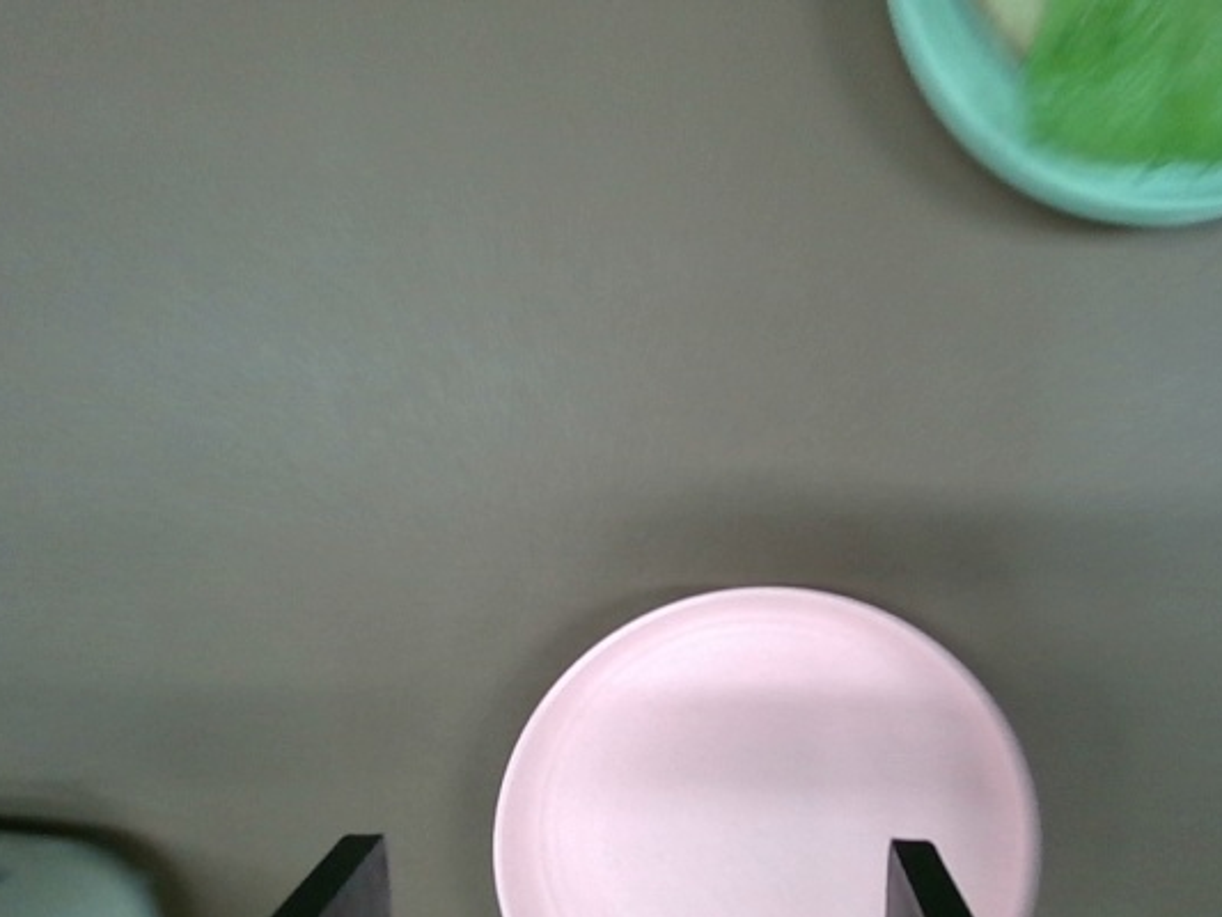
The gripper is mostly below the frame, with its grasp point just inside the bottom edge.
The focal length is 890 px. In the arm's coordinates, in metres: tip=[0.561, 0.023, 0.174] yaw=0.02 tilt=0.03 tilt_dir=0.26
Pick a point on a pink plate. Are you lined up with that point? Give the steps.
Pink plate: at (714, 780)
Where the gripper would land: (651, 688)
Error right in the image ≈ 0.023 m
Error up in the image ≈ -0.037 m
Image right, in the arm's axes = (cos(yaw), sin(yaw)) = (cos(0.02), sin(0.02)) = (1.000, 0.020)
Image up, in the arm's axes = (-sin(yaw), cos(yaw)) = (-0.020, 1.000)
Move = error right · image right + error up · image up = 0.023 · (1.000, 0.020) + (-0.037) · (-0.020, 1.000) = (0.024, -0.037) m
Goal = tip + move = (0.561, 0.023) + (0.024, -0.037) = (0.585, -0.014) m
Distance to move = √(0.024² + (-0.037)²) = 0.044 m
Lined up (within 0.02 m)? 0.044 ≥ 0.02, so no
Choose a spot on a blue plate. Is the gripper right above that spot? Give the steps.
Blue plate: at (968, 74)
Where the gripper would land: (651, 688)
Error right in the image ≈ 0.118 m
Error up in the image ≈ 0.220 m
Image right, in the arm's axes = (cos(yaw), sin(yaw)) = (cos(0.02), sin(0.02)) = (1.000, 0.020)
Image up, in the arm's axes = (-sin(yaw), cos(yaw)) = (-0.020, 1.000)
Move = error right · image right + error up · image up = 0.118 · (1.000, 0.020) + 0.220 · (-0.020, 1.000) = (0.114, 0.222) m
Goal = tip + move = (0.561, 0.023) + (0.114, 0.222) = (0.675, 0.245) m
Distance to move = √(0.114² + 0.222²) = 0.250 m
Lined up (within 0.02 m)? 0.250 ≥ 0.02, so no
